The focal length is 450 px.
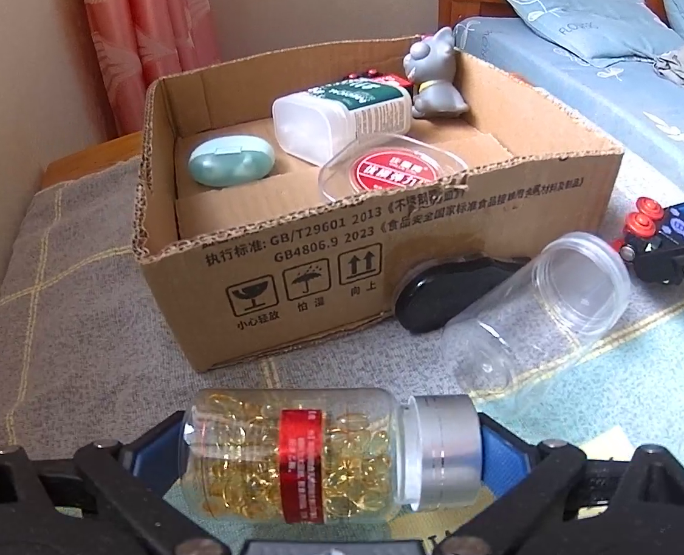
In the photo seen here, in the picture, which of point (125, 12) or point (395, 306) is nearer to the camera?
point (395, 306)

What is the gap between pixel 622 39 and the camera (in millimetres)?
952

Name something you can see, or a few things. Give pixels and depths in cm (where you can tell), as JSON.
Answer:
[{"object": "red label", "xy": [389, 166], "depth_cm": 23.3}, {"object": "white bottle", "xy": [343, 115], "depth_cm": 28.1}, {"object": "empty clear jar", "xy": [537, 316]}, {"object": "cardboard box", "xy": [312, 266], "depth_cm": 18.7}, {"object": "teal case", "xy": [231, 161], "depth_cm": 28.4}]

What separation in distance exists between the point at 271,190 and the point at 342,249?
11.5cm

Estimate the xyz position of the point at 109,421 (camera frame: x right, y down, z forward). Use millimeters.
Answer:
(-113, 68, 190)

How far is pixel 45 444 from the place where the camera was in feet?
0.586

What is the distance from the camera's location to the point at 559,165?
7.76 inches

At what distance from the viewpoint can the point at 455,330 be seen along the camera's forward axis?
0.178 meters

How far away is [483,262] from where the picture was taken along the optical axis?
0.210 m

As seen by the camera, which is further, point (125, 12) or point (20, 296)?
point (125, 12)

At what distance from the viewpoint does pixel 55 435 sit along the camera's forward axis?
0.183m

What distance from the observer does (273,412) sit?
0.124 meters

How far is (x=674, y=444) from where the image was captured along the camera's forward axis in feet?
0.548

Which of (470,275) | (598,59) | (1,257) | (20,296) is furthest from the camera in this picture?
(598,59)

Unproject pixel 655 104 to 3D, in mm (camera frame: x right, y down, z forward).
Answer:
(660, -378, 737)

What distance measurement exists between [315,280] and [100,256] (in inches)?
6.57

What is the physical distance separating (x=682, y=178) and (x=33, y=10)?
38.01 inches
